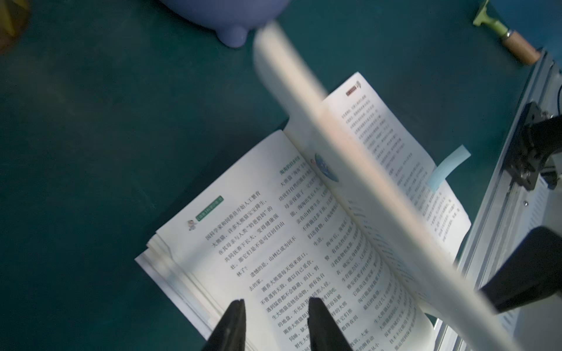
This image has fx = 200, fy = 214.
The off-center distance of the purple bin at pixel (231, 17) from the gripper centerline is five centimetres left.
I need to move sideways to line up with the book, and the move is five centimetres right.
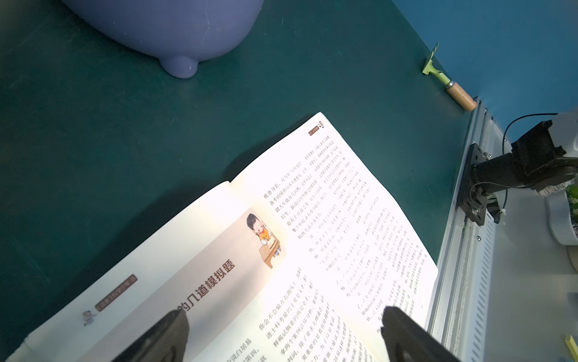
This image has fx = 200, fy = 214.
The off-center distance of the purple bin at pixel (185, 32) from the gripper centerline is eight centimetres left.
